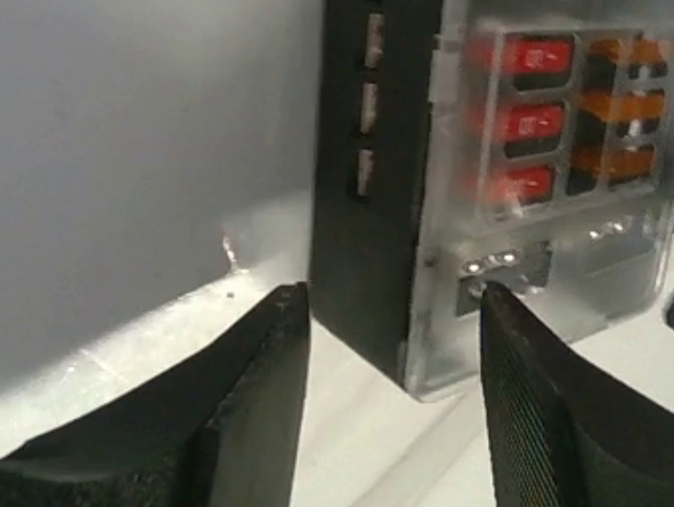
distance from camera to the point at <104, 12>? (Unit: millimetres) 129 mm.
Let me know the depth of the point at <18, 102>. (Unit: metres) 0.127 m.
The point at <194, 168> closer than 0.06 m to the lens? No.
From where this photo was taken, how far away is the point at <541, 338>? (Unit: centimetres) 11.2 cm.
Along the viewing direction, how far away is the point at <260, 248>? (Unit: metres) 0.164 m.
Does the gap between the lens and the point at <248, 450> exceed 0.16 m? No.
